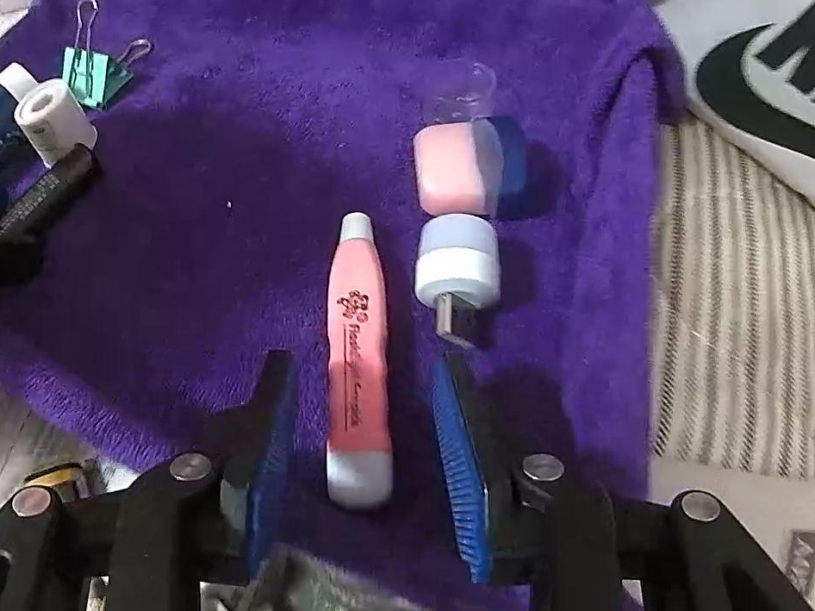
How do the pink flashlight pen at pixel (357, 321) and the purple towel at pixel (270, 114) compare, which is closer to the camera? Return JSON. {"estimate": "pink flashlight pen"}
